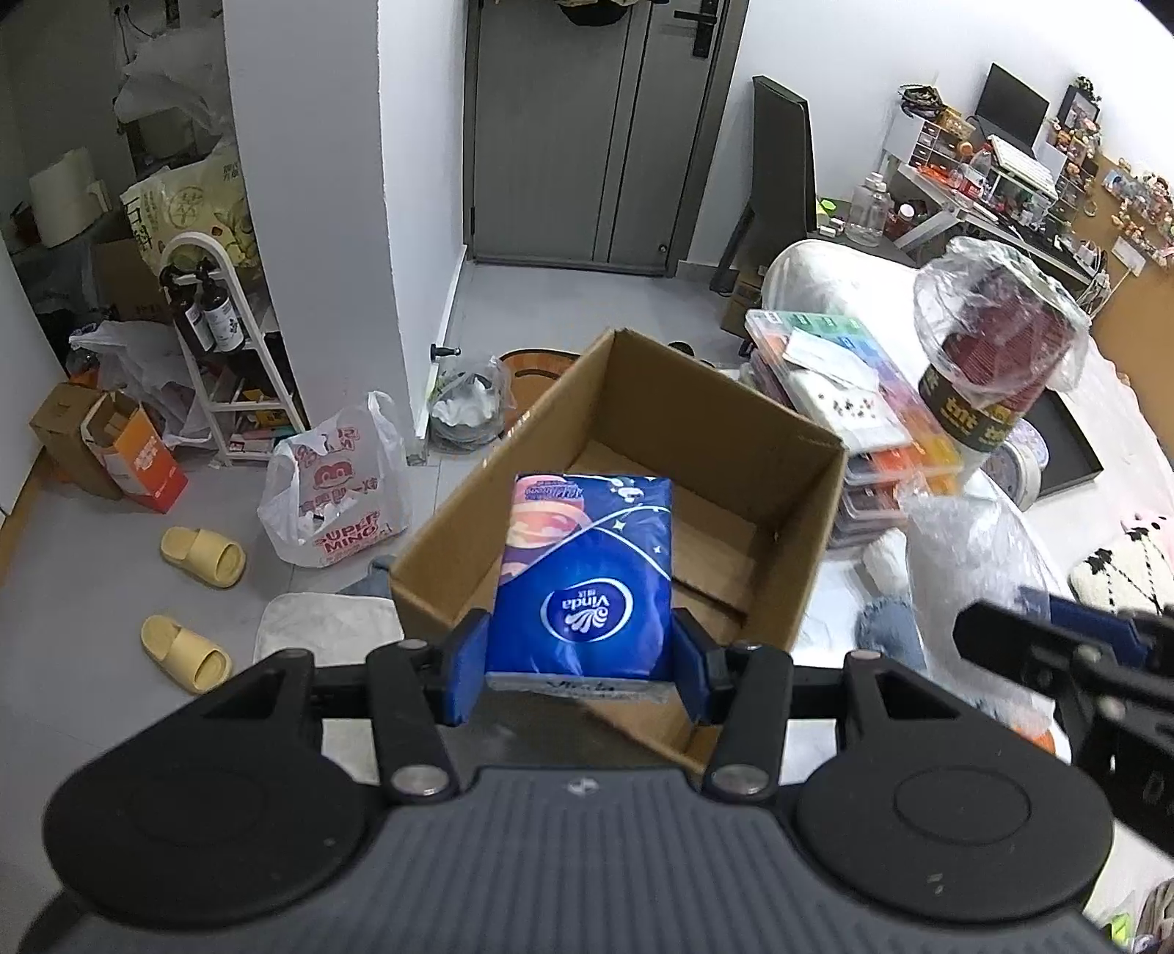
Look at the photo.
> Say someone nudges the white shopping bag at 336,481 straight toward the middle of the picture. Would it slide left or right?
right
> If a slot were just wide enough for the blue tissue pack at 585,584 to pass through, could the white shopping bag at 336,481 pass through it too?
no
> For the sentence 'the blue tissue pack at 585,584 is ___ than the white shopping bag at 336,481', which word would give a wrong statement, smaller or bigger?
bigger
